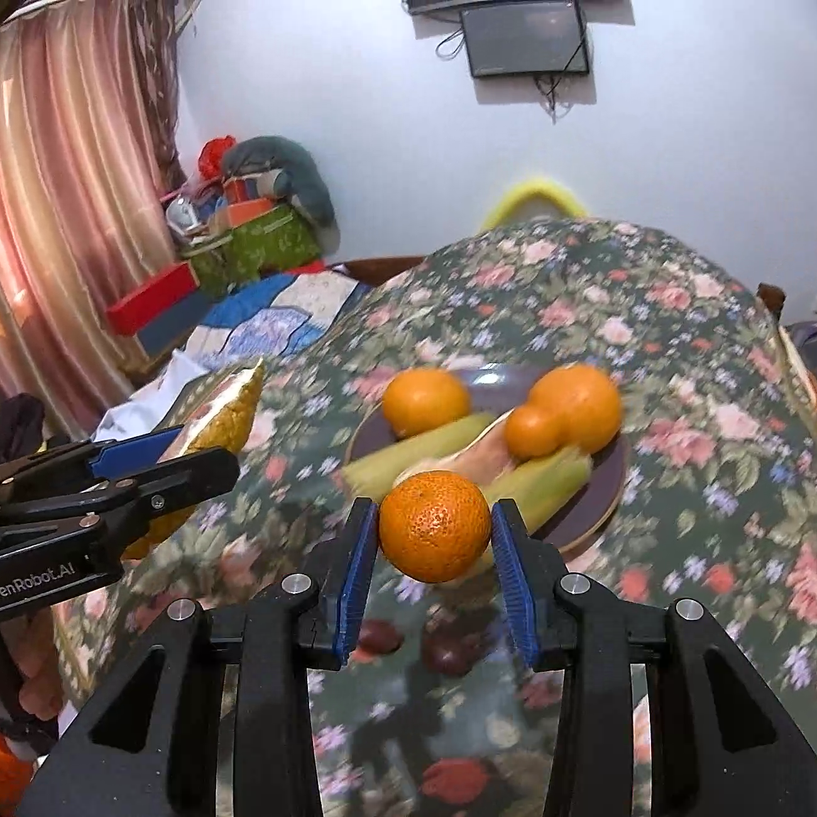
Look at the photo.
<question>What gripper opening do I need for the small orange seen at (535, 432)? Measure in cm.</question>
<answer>4 cm.</answer>
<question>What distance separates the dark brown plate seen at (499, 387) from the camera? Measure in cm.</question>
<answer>32 cm.</answer>
